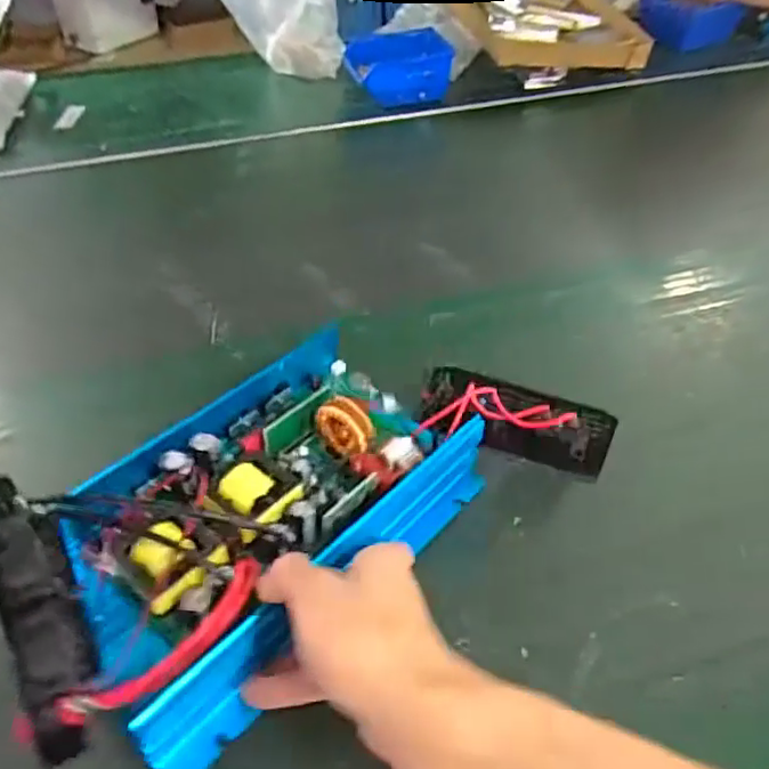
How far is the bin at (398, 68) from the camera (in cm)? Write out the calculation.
Endpoints: (343, 62), (453, 62)
Actual span: about 14.8 cm
Span in the image = 453 - 343 = 110 px
Focal length: about 680 px
Distance = focal length * actual span / span in the image = 680 * 14.8 / 110 = 91.5 cm
